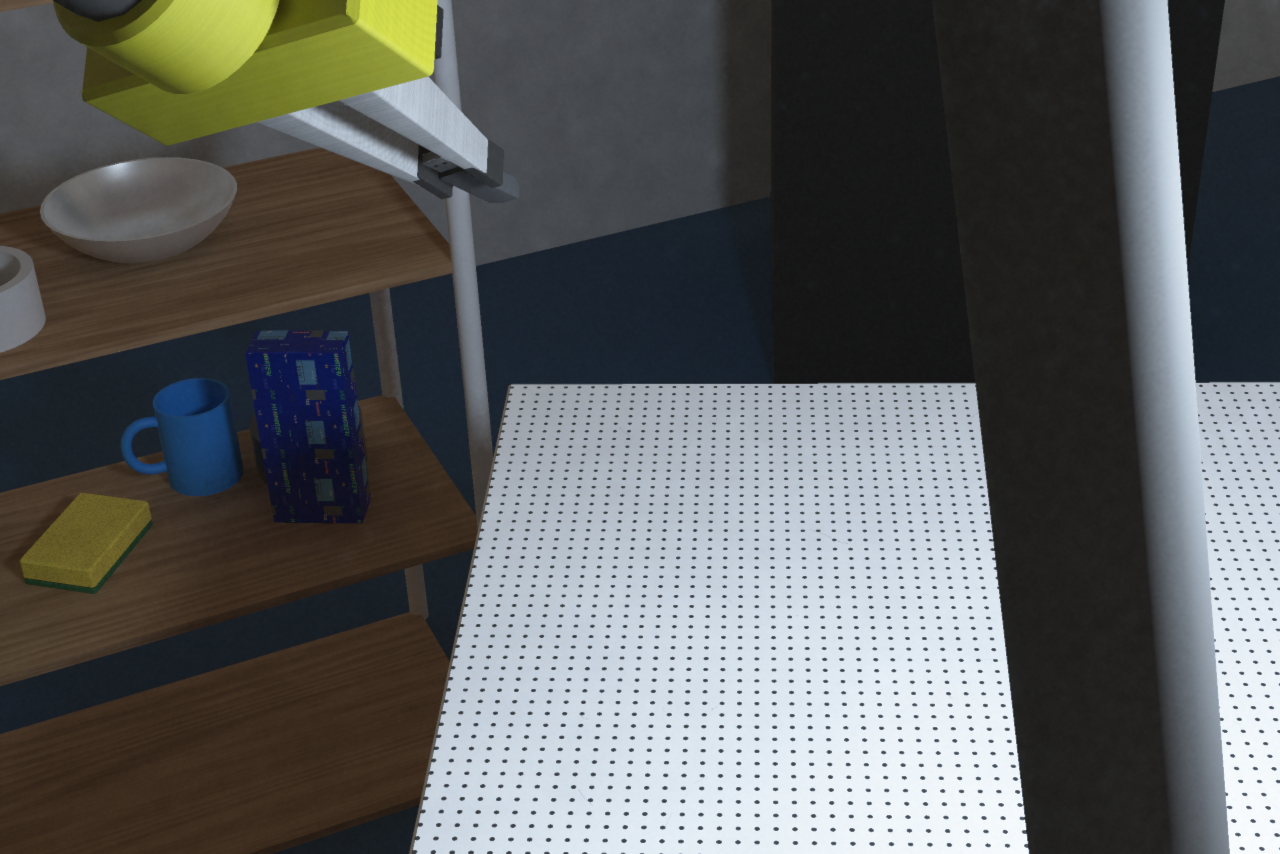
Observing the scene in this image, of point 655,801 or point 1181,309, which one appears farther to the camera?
point 655,801

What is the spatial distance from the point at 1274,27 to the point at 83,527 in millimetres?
2326

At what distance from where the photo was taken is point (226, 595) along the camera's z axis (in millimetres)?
1622

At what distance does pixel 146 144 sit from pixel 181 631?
41.28 inches

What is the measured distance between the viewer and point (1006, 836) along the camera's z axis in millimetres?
851

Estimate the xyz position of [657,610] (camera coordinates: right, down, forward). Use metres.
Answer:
(0.009, 0.098, 1.000)

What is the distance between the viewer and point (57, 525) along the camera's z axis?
167.3 cm

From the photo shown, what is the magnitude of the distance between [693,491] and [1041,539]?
24.15 inches

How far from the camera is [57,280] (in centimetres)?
152.8

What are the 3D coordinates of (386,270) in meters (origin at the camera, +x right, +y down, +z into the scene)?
(-0.206, -0.127, 1.523)

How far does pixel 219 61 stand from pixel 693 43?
211.2 centimetres

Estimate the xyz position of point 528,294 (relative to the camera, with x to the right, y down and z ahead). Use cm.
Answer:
(-15.9, -18.9, 267.2)

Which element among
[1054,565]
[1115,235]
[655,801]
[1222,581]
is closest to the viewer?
[1115,235]

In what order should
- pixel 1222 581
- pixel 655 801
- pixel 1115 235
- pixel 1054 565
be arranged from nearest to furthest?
1. pixel 1115 235
2. pixel 1054 565
3. pixel 655 801
4. pixel 1222 581

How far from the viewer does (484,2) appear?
2556 mm

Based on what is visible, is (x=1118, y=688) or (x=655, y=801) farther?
(x=655, y=801)

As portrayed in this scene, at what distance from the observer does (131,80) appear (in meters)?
0.712

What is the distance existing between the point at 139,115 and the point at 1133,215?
16.98 inches

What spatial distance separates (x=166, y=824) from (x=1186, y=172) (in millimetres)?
1374

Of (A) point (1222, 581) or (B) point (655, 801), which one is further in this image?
(A) point (1222, 581)

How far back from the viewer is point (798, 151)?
2.245 m

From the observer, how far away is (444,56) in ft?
4.689

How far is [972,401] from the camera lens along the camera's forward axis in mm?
1166
